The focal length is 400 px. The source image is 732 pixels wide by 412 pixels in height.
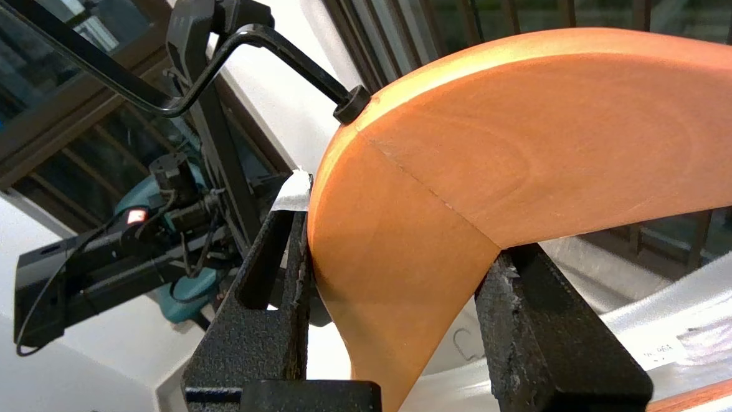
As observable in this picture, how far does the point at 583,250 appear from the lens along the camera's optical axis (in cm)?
114.3

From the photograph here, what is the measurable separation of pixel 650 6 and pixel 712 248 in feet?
1.90

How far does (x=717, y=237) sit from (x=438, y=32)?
775mm

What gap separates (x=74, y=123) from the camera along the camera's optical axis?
1.25 m

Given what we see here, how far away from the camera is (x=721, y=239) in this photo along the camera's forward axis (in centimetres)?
85.4

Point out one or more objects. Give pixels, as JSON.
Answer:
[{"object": "orange wooden hanger", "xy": [516, 138]}, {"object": "black hook", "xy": [248, 38]}]

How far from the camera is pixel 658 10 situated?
1.991ft

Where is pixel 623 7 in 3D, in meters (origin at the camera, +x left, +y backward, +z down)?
(-0.411, -0.641, -0.316)

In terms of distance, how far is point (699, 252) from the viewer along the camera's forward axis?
883 mm

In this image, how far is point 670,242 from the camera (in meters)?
0.97

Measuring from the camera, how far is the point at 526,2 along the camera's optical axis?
0.77 meters

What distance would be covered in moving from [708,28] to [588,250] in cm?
68.6

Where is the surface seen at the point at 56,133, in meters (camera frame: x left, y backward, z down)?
(0.993, -1.247, -0.234)

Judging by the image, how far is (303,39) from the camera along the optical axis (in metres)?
1.36
